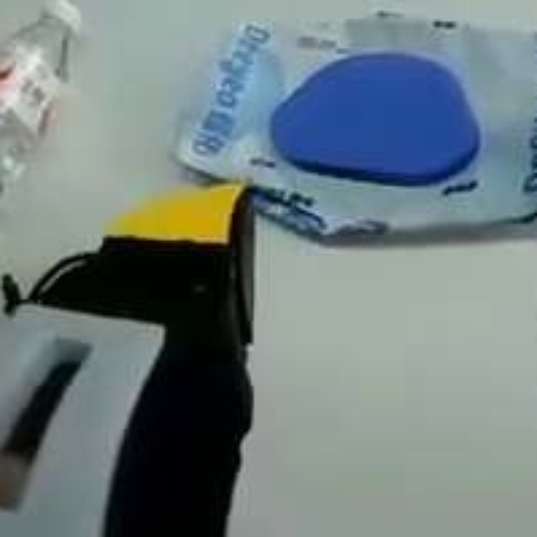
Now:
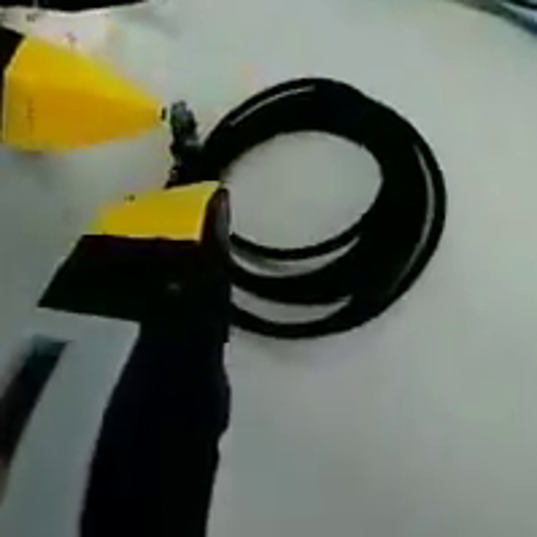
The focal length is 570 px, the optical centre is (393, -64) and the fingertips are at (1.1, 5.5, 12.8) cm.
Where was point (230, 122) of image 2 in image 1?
[39, 292]
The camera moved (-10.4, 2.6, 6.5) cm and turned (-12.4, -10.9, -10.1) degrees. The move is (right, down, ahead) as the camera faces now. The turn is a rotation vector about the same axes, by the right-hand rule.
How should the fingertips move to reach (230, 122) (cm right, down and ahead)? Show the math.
Same point in image 1: (39, 292)
Lens distortion: too large to triangulate
Estimated depth: about 23.3 cm
Right of the camera: about -7.1 cm
Down from the camera: about 8.2 cm
From the fingertips = (right, down, depth) - fingertips = (-7.1, 8.2, 23.3) - (1.1, 5.5, 12.8) = (-8.2, 2.7, 10.5) cm
Between the fingers? no
